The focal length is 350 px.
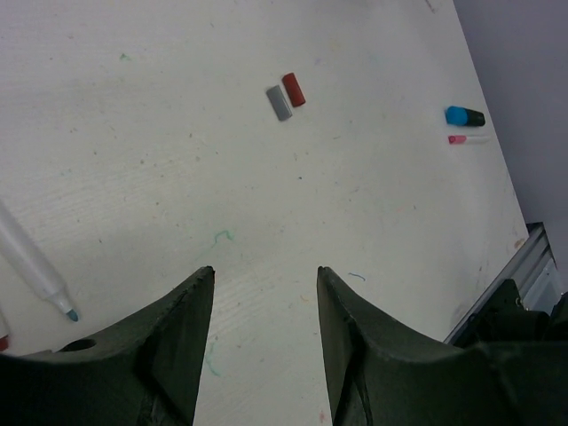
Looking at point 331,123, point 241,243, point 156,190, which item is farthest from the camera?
point 331,123

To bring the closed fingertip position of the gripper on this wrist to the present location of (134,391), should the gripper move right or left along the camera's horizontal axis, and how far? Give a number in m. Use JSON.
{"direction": "left", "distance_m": 0.020}

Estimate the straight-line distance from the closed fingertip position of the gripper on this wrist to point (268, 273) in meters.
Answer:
0.14

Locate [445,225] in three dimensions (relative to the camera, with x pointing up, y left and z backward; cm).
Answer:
(-1.4, -20.8, -46.0)

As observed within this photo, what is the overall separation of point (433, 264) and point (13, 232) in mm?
414

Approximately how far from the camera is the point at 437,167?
18.52 inches

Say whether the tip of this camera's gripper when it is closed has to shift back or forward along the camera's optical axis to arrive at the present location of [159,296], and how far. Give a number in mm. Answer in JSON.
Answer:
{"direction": "forward", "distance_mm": 86}

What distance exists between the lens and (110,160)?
229mm

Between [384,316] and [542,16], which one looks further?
[542,16]

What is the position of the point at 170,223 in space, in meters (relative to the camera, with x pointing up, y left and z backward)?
(-0.005, 0.085, -0.247)

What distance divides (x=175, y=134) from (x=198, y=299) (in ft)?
0.60

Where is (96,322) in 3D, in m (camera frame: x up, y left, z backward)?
(-0.066, 0.119, -0.210)

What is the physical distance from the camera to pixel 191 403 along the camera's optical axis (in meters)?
0.10

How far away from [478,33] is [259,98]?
20.52 inches

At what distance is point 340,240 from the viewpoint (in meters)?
0.34

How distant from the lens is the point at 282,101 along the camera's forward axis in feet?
1.03

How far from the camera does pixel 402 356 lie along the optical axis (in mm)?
59

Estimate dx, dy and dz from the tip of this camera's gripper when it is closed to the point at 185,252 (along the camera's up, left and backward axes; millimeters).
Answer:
(-2, 67, -102)

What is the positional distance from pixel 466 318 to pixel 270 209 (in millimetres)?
328

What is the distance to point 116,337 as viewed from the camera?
7.6cm

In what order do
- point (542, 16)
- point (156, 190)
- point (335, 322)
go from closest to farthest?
point (335, 322) < point (156, 190) < point (542, 16)

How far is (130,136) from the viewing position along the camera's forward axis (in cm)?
24.0

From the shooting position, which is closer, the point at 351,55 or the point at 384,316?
the point at 384,316

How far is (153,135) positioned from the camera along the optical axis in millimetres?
249

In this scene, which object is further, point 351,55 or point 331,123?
point 351,55

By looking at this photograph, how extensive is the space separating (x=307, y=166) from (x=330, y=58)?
135 millimetres

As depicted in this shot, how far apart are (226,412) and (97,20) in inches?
11.51
